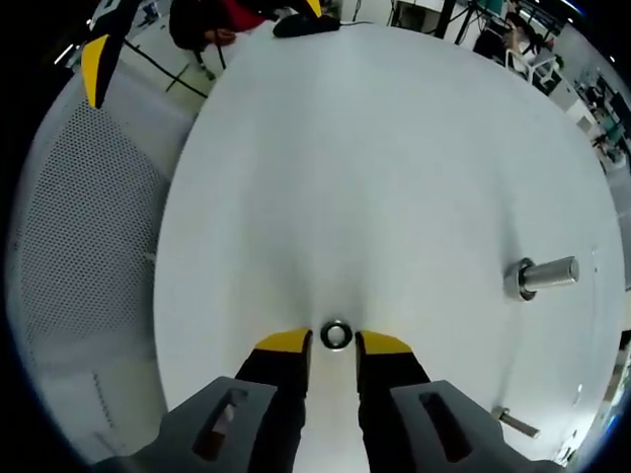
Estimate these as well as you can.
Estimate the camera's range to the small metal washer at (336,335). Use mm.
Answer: 117 mm.
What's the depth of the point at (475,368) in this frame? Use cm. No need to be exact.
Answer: 10 cm.
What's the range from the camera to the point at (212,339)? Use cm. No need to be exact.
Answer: 12 cm.
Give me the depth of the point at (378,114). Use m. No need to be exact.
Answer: 0.16 m.
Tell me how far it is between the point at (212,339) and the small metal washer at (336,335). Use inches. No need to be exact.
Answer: 3 in.
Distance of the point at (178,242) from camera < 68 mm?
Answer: Nope.
